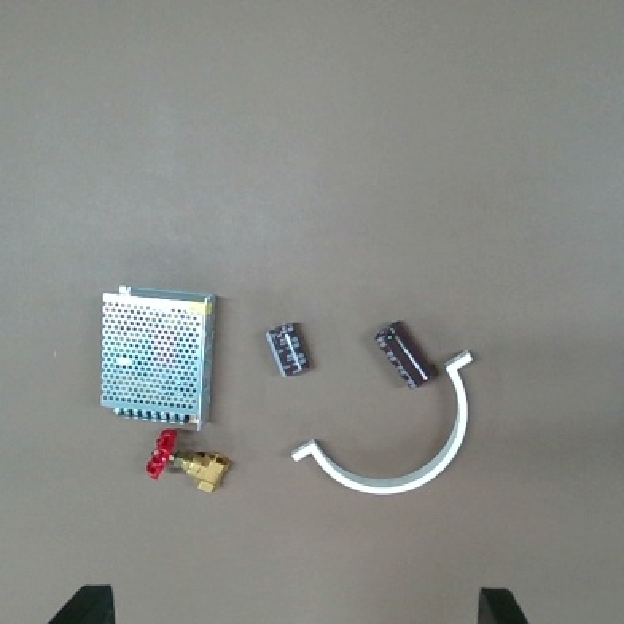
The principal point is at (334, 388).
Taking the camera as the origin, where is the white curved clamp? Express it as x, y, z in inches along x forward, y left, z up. (24.3, -1.8, -3.8)
